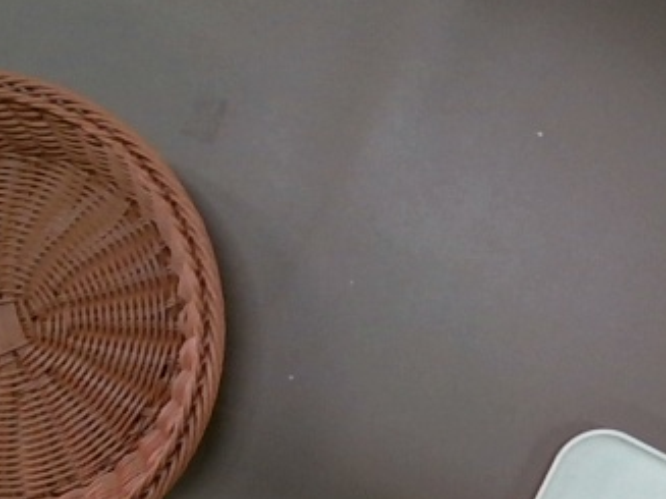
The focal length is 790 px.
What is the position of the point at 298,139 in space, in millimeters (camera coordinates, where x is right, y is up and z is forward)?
(-21, 69, 526)

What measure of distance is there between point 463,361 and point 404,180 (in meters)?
0.12

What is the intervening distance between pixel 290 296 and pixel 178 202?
0.09m

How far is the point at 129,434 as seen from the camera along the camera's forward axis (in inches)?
19.84

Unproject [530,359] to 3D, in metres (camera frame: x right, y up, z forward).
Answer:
(0.126, -0.070, 0.490)

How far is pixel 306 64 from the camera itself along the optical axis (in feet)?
1.74

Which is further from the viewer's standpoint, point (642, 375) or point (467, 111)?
point (467, 111)

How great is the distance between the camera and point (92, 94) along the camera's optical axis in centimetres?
54.7

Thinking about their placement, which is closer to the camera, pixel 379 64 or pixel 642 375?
pixel 642 375

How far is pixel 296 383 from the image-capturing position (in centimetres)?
50.7

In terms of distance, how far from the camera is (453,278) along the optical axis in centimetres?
50.2

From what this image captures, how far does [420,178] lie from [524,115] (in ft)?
0.26

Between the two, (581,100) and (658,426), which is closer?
(658,426)

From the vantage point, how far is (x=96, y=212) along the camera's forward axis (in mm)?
523

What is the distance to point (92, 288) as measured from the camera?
518 millimetres

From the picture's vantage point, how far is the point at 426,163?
513 millimetres

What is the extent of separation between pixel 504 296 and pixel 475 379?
56 mm

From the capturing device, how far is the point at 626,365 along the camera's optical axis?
0.48 m

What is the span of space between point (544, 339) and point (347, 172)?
6.53 inches

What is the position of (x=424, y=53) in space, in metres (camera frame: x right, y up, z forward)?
(0.060, 0.125, 0.522)

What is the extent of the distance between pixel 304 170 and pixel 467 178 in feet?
0.34
